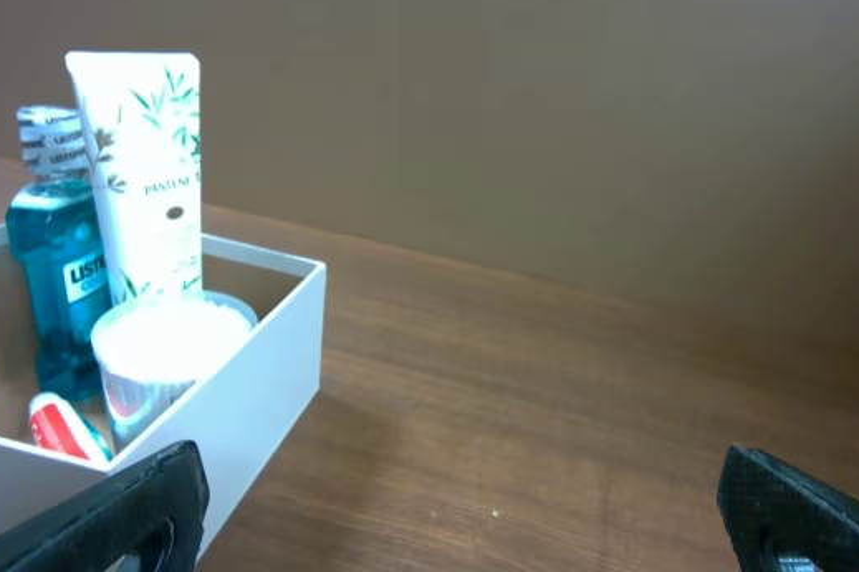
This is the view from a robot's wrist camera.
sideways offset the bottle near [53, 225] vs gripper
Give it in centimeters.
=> Left: 22.4 cm
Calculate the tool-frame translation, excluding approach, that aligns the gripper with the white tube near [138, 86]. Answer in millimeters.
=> Left: 176 mm, up: 44 mm
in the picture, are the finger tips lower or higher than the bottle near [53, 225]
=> Lower
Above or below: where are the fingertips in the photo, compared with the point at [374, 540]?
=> Above
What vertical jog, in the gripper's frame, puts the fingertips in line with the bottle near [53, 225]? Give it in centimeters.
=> Down: 2.3 cm
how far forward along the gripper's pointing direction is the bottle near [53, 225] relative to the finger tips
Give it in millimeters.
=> About 192 mm
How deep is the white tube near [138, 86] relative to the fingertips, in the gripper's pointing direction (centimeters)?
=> About 21.7 cm
